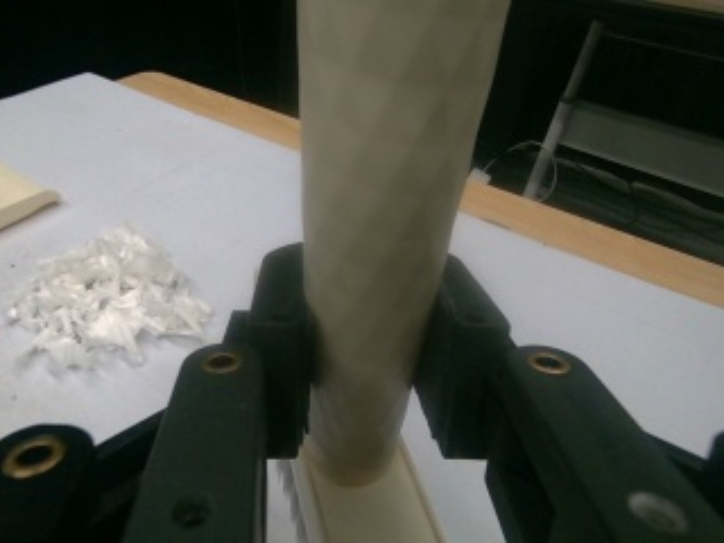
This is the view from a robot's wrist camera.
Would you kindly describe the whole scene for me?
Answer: A dark gripper holds an upright cream handle with a faceted pattern above a pale tabletop with a wood-coloured edge. A loose pile of white shreds lies to the left, with part of a flat cream object beside it at the edge of the view. The background is dark, with a metal frame and some cables visible.
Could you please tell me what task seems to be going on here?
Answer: Sweeping up white scraps
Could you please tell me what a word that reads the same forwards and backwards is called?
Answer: A palindrome
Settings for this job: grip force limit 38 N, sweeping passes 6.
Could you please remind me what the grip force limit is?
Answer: The grip force limit is 38 N.
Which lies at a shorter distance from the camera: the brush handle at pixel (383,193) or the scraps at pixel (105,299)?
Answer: Should be the brush handle.
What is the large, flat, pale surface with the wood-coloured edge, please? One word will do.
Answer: Table
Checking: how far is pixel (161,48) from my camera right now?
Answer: Looks like 51.0 inches.
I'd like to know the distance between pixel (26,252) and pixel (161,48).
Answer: Roughly 45.8 inches.
